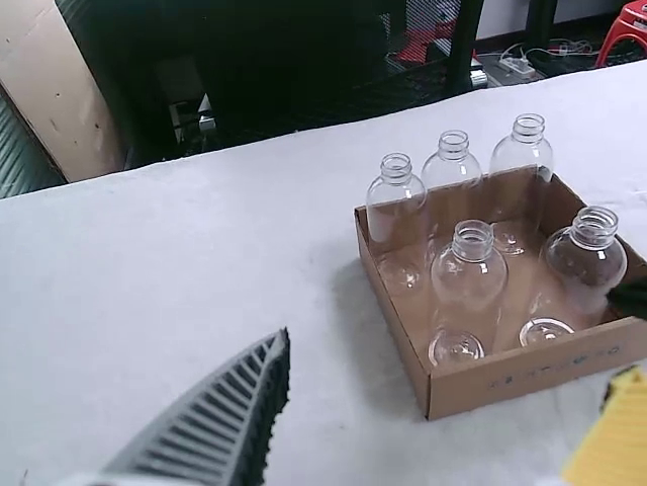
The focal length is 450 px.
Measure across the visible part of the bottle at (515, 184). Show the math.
Physical span ≈ 4.0 cm
Endpoints: (497, 184), (548, 184)
Apparent span = 548 − 497 = 51 px
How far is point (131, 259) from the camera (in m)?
0.411
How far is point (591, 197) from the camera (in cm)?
39.1
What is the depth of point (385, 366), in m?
0.303
